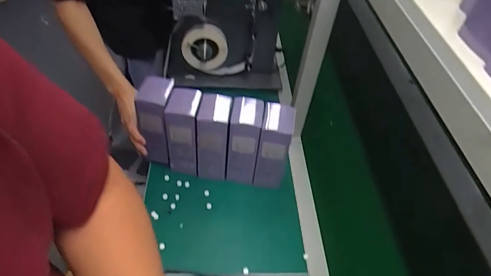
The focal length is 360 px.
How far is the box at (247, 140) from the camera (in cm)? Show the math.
Opposite edges: (251, 97), (236, 182)
Physical span: about 19.2 cm
Span in the image = sqrt((251 - 236)^2 + (182 - 97)^2) = 86 px
Distance from the camera = focal length * physical span / span in the image = 360 * 19.2 / 86 = 80.4 cm
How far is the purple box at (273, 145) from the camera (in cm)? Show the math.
Opposite edges: (281, 103), (267, 188)
Physical span: about 19.3 cm
Span in the image = sqrt((281 - 267)^2 + (188 - 103)^2) = 86 px
Distance from the camera = focal length * physical span / span in the image = 360 * 19.3 / 86 = 80.8 cm
